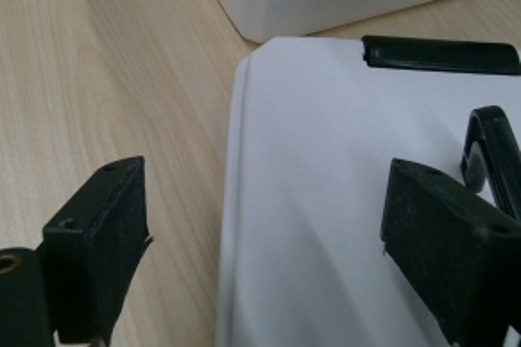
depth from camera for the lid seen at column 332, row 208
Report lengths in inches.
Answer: Looks like 5 inches.
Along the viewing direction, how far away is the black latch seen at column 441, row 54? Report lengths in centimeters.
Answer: The black latch seen at column 441, row 54 sits about 17 centimeters away.
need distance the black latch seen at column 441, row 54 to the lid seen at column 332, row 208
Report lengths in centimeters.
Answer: That's roughly 9 centimeters.
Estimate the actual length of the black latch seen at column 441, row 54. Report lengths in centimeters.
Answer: Around 7 centimeters long.
